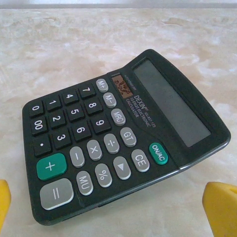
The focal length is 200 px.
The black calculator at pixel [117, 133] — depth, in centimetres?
15 centimetres
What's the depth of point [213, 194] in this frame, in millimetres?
89 millimetres
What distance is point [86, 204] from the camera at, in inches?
5 inches
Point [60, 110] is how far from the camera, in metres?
0.17 metres
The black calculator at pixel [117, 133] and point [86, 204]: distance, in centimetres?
6 centimetres
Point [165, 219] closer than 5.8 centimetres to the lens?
no
